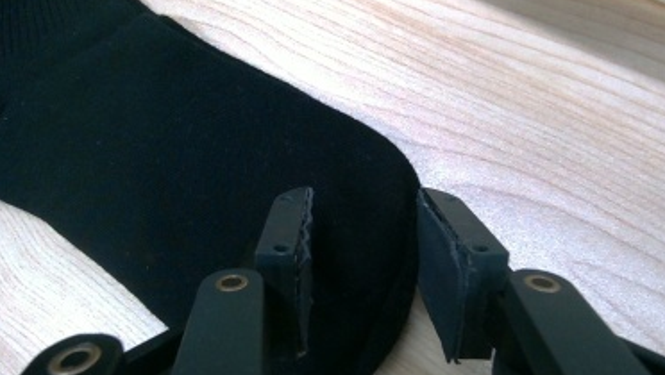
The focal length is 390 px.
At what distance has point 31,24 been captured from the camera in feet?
0.475

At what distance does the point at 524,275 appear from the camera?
6.7cm

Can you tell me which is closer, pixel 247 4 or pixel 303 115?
pixel 303 115

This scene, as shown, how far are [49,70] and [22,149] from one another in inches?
1.18

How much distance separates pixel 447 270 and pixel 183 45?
0.108 meters

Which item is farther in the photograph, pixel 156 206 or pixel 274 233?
pixel 156 206

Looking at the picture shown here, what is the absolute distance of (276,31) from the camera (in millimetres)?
142

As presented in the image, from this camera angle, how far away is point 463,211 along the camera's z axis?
8.3 centimetres

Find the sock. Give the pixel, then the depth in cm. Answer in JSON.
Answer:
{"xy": [133, 159], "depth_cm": 11.6}

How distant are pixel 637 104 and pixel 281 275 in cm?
11.6

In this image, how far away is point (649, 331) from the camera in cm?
10.1

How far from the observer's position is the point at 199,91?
11.7 cm

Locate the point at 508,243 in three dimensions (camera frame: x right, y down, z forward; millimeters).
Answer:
(51, 16, 112)

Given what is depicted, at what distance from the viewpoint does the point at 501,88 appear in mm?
123

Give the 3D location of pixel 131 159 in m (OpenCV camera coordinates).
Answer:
(-0.060, -0.008, 0.116)

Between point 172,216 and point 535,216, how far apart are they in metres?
0.103

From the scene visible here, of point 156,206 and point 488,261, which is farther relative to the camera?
point 156,206

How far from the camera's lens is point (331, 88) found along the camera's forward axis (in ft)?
0.434
